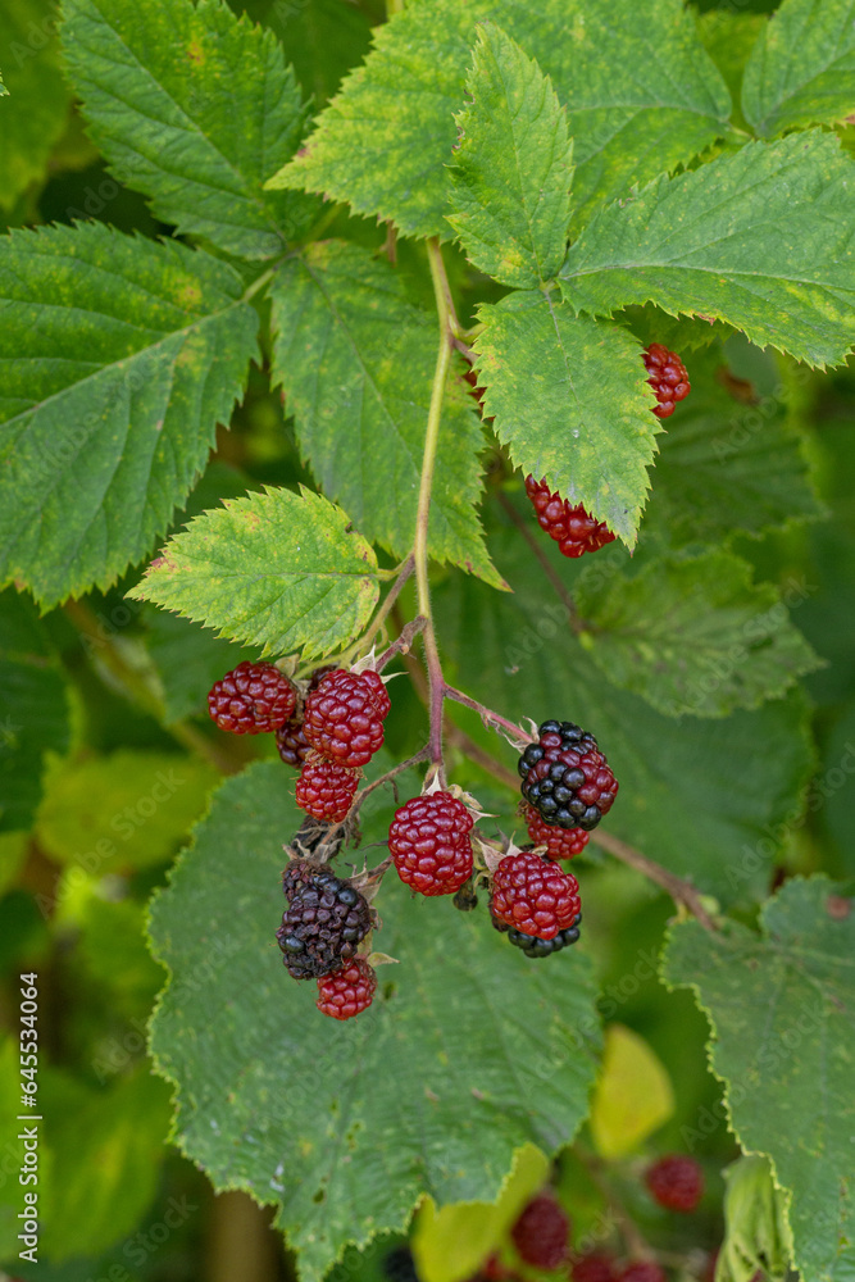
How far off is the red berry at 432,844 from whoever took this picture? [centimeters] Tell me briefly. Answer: 26.4 cm from the camera.
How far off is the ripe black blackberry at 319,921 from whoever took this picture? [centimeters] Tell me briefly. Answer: 27.7 cm from the camera.
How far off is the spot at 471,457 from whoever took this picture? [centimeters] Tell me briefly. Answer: 30.1 cm from the camera.
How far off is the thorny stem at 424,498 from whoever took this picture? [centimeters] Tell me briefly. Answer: 28.7 cm from the camera.
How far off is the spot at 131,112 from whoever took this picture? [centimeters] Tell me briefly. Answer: 32.6 cm from the camera.
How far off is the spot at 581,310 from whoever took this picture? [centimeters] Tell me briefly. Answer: 28.6 cm from the camera.
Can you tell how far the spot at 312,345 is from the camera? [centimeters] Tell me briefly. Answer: Close to 32.8 cm.
